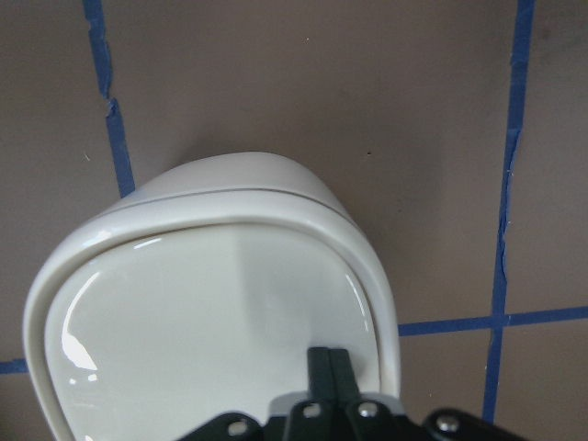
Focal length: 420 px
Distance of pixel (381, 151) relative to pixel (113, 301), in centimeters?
19 cm

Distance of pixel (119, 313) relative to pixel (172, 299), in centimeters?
2 cm

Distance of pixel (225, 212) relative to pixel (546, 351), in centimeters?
30 cm

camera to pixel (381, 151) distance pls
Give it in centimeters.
28 cm

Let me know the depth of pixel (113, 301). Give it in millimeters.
149 mm

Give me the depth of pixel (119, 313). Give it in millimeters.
150 mm

